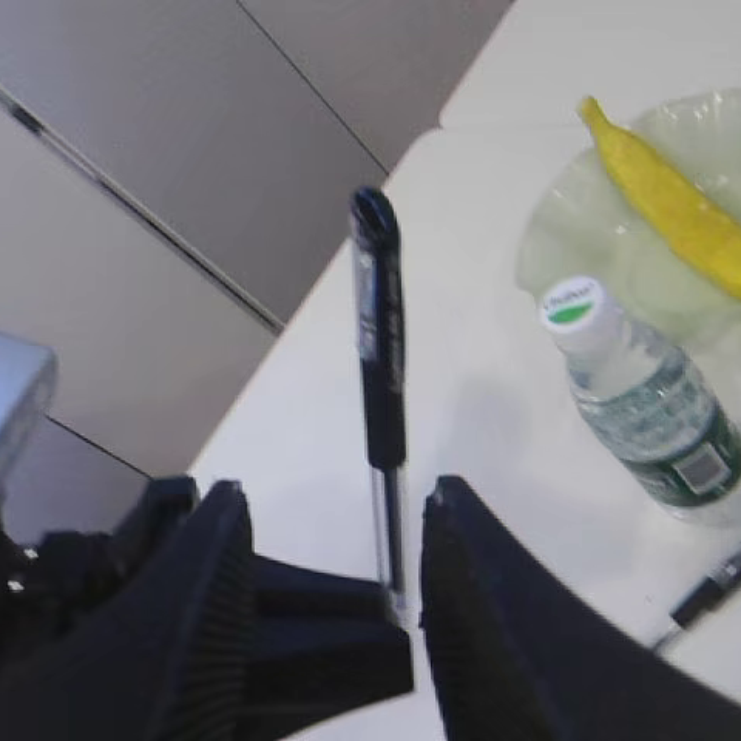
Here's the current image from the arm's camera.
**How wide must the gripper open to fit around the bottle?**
Roughly 5.8 centimeters.

